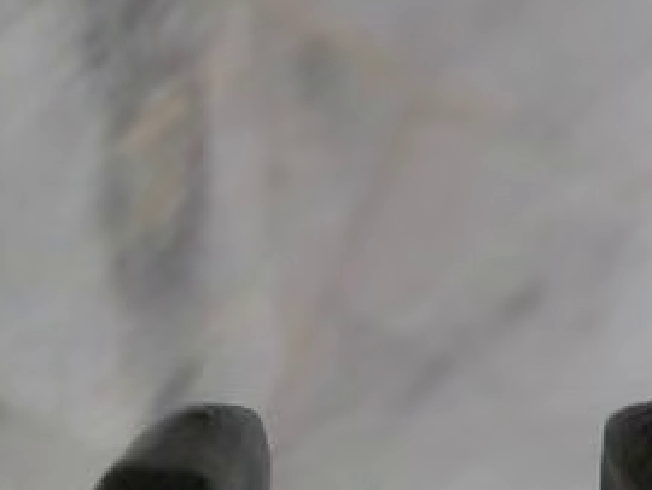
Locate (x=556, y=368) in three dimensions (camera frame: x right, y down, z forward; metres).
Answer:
(0.153, 0.081, 0.634)

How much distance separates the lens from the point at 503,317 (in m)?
0.643

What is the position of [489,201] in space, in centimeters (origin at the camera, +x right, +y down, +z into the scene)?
(11.0, -2.9, 66.0)

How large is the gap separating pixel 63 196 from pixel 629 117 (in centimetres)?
39.3

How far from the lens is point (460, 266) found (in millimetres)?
653

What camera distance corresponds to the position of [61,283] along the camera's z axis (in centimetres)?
68.0

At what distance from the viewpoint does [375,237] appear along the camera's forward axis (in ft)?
2.171

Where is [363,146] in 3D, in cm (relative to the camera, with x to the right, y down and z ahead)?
(2.6, -6.6, 67.5)

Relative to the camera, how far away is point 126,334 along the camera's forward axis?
665 millimetres

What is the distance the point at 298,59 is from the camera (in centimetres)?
69.4

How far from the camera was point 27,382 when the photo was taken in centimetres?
67.1

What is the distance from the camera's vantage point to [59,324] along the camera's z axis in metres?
0.674

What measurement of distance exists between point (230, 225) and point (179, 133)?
7.5cm

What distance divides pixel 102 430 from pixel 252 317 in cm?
12.7

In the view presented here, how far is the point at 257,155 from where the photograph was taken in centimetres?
68.1

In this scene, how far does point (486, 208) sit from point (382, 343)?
4.52 inches

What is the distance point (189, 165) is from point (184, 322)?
0.357 feet

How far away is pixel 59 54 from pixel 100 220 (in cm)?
13.7
